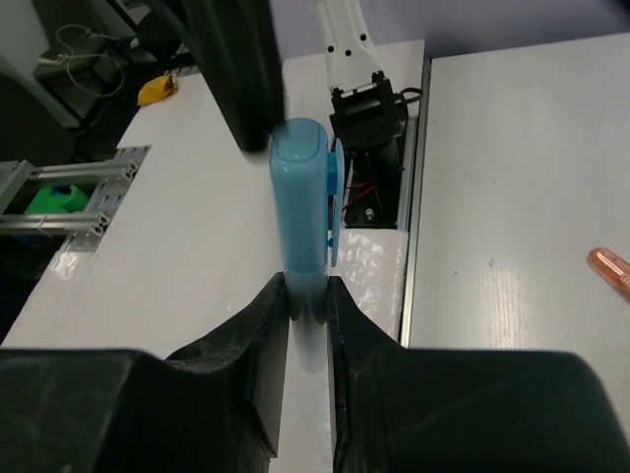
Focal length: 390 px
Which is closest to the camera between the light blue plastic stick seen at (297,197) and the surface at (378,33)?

The light blue plastic stick seen at (297,197) is closest.

